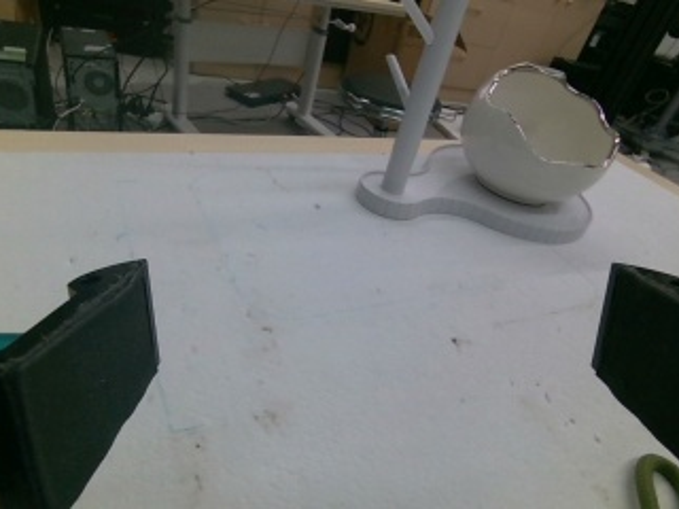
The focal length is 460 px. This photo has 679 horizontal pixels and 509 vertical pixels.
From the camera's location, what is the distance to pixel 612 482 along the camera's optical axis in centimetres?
22.9

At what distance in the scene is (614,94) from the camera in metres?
1.44

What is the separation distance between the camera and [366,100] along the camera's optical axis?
1.29 metres

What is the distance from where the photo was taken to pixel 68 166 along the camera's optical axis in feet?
1.10

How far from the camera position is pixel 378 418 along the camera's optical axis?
22.7cm

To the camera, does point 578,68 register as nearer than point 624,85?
No

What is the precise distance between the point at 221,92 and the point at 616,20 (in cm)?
226.6

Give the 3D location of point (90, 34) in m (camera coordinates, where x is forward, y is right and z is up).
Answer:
(1.564, -0.865, 0.761)

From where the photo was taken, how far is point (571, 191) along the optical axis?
40.5 cm

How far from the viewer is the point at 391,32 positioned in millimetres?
2221

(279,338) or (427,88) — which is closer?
(279,338)

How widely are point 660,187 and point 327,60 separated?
217.2 centimetres

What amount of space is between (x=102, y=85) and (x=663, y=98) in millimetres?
3503

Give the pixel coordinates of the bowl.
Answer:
[535,132]

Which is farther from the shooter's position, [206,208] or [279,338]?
[206,208]

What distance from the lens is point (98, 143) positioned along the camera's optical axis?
390 mm

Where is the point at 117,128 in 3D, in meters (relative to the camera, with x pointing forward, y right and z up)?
(1.563, -0.765, 0.435)

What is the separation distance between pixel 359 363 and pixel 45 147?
30.0 cm
